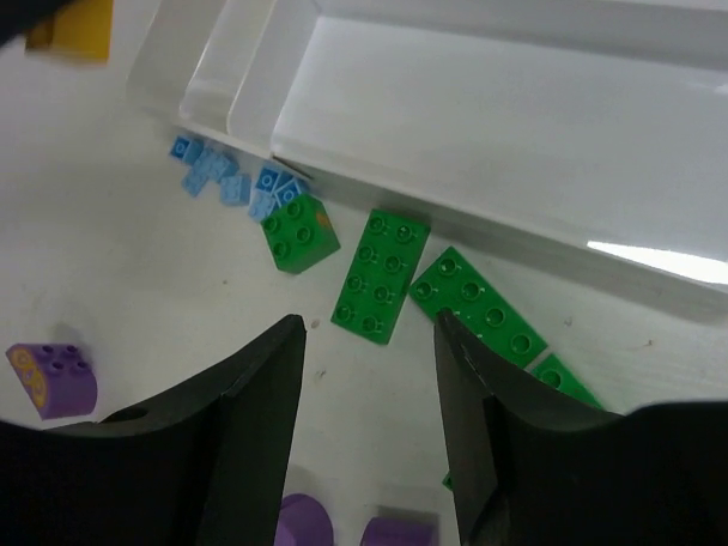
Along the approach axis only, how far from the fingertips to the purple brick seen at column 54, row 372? Around 5.8 cm forward.
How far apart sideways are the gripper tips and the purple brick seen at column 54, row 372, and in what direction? 20.6 cm left, more or less.
